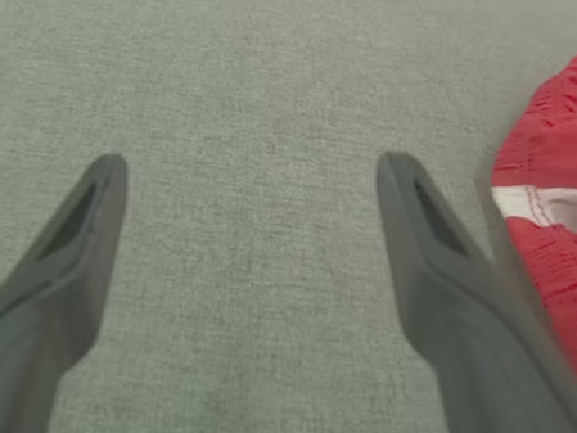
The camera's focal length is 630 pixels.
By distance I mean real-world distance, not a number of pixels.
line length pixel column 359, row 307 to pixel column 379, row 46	15.8cm
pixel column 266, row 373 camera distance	18.6cm
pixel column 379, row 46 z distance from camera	31.1cm
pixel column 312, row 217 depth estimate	22.3cm
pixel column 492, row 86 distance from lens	30.6cm
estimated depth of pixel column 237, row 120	24.8cm
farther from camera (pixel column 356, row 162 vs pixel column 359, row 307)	Pixel column 356, row 162
